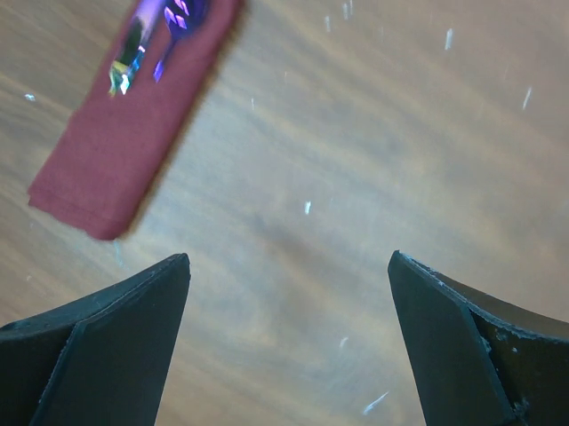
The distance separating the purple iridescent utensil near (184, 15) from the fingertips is 25.4 centimetres.
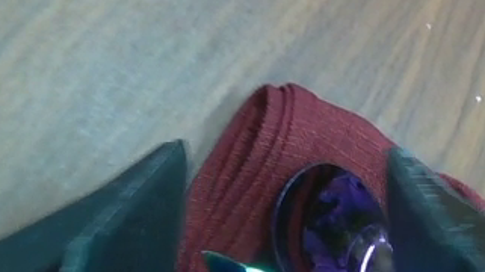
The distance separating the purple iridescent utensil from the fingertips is 4.4 centimetres.
